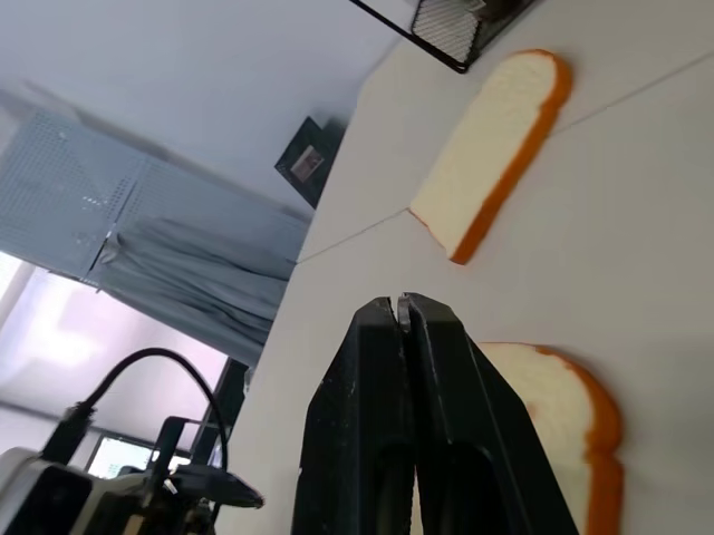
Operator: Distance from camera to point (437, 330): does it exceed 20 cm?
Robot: No
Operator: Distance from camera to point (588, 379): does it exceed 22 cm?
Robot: No
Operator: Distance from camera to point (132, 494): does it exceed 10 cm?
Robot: Yes
